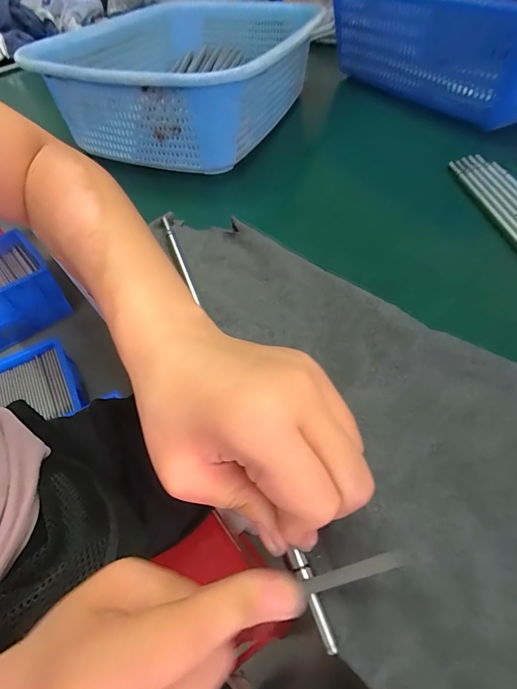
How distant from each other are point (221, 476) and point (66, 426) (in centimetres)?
32.4

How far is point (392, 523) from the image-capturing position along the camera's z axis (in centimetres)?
14.7

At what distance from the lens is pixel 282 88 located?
372 millimetres

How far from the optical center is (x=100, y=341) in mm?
1112

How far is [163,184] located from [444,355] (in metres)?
0.32

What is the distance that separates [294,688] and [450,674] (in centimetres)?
68.6

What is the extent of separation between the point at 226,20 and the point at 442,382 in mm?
548

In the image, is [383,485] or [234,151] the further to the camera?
[234,151]

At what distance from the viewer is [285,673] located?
2.024 ft

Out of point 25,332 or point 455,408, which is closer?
point 455,408

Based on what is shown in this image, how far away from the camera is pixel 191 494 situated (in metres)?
0.14

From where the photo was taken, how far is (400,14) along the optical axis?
0.38 m

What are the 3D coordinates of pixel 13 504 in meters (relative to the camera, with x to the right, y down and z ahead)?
(-0.180, 0.117, 0.248)

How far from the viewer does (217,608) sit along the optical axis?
4.93 inches

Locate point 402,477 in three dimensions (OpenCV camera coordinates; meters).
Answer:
(0.066, 0.061, 0.159)

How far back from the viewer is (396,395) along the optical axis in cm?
18.4

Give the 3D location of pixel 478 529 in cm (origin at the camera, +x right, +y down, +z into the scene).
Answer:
(9.1, 7.7, 14.4)

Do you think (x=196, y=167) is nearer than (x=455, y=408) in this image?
No

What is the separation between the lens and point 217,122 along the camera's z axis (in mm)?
302

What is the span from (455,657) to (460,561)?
0.102 feet

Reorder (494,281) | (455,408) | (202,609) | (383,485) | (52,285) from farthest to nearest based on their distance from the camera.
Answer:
1. (52,285)
2. (494,281)
3. (455,408)
4. (383,485)
5. (202,609)

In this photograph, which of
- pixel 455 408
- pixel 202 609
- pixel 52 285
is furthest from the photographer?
pixel 52 285

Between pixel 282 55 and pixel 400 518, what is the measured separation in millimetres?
372
